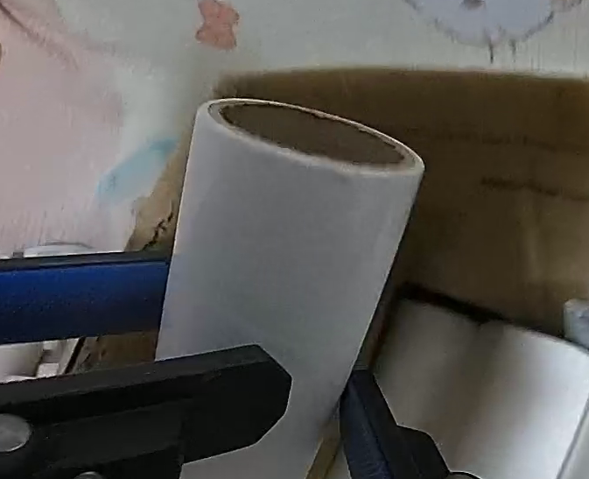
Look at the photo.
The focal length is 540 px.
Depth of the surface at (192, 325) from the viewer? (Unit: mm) 111mm.
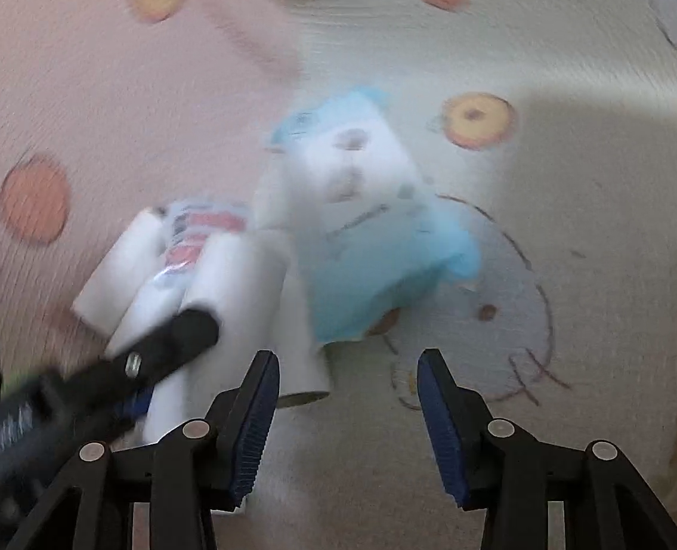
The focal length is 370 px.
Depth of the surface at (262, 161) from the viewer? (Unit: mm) 303mm.
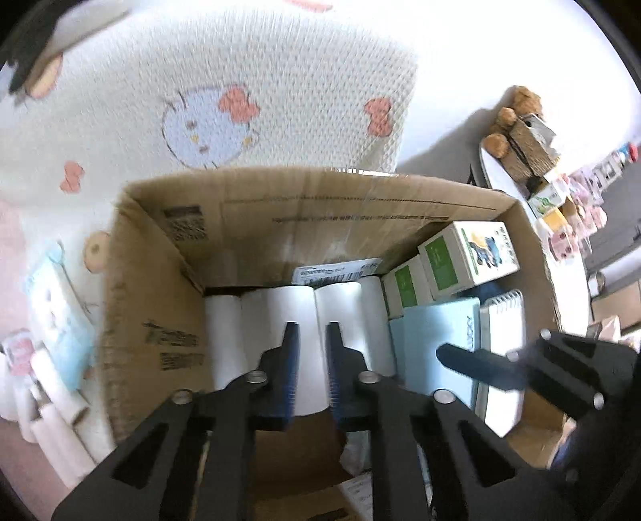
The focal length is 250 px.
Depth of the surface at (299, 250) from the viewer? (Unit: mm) 166mm.
